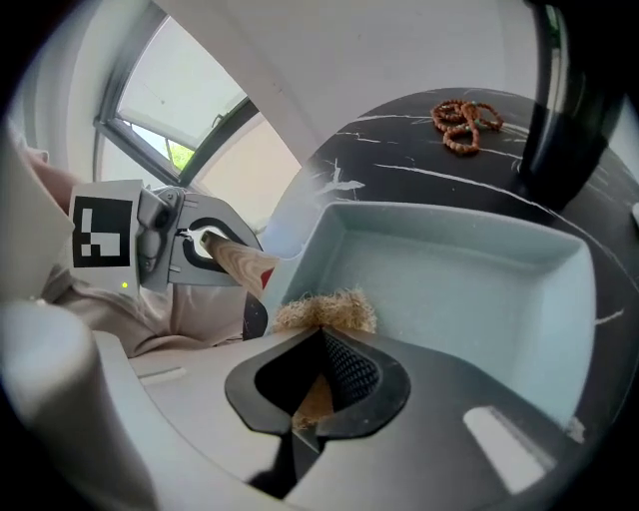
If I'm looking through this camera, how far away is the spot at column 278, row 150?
approximately 79.3 centimetres

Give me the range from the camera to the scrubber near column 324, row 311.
approximately 11.3 centimetres

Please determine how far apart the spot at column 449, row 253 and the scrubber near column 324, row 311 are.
approximately 10.5 centimetres

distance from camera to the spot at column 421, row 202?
approximately 12.2 centimetres

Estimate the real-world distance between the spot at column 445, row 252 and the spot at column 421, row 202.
approximately 5.4 centimetres

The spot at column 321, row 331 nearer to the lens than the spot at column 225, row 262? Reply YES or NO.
YES

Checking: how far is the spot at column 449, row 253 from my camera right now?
approximately 9.1 centimetres

